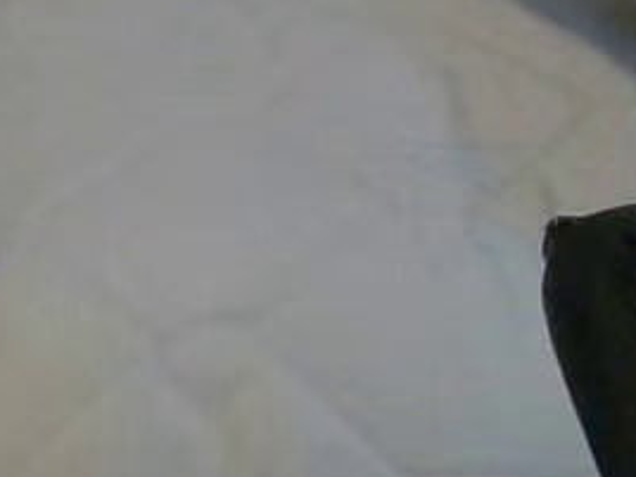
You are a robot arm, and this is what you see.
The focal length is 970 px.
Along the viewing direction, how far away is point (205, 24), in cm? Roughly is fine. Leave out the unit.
52
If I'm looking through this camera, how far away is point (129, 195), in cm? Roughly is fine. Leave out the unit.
43
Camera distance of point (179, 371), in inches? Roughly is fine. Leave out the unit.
14
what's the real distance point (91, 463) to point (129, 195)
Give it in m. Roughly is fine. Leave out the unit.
0.13
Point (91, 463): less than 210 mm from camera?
No
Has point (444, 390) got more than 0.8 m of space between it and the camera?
No
